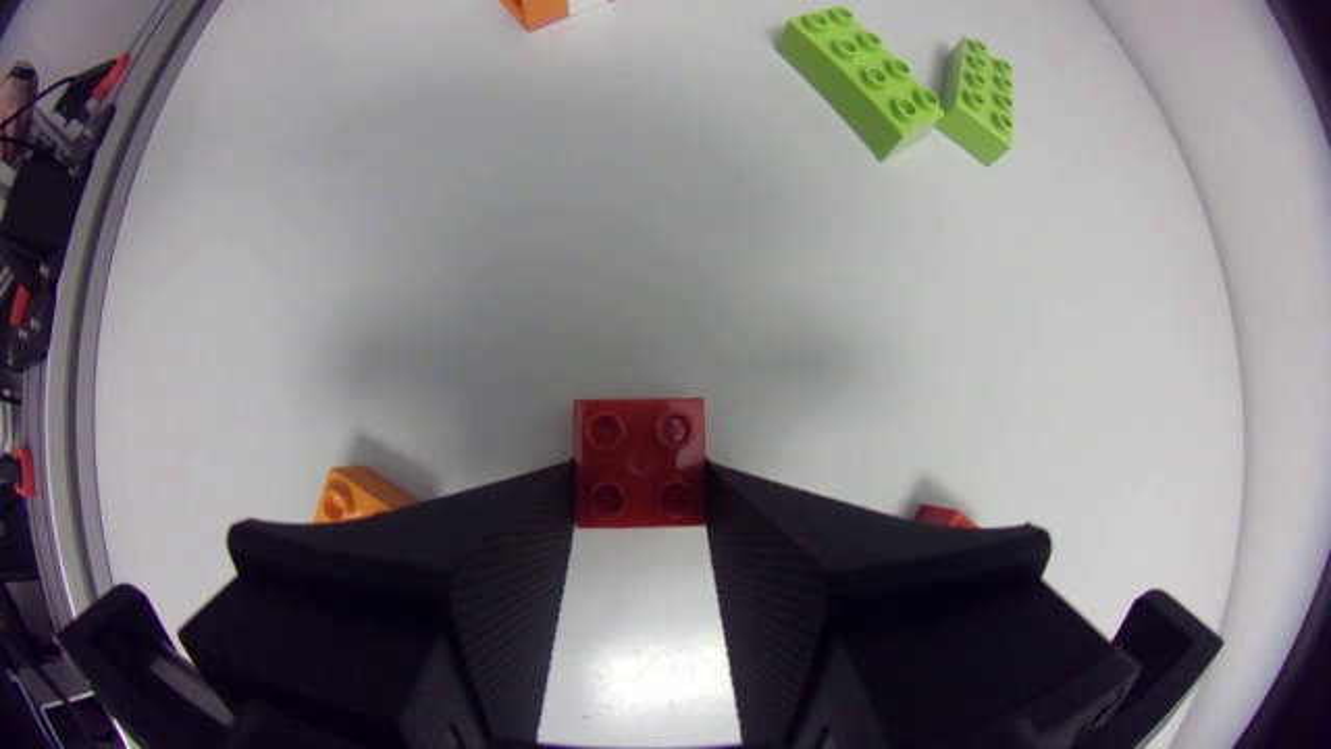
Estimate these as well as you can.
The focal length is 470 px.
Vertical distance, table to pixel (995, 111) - 2 centimetres.
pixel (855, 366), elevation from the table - 0 centimetres.
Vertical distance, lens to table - 13 centimetres.
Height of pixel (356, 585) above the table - 9 centimetres.
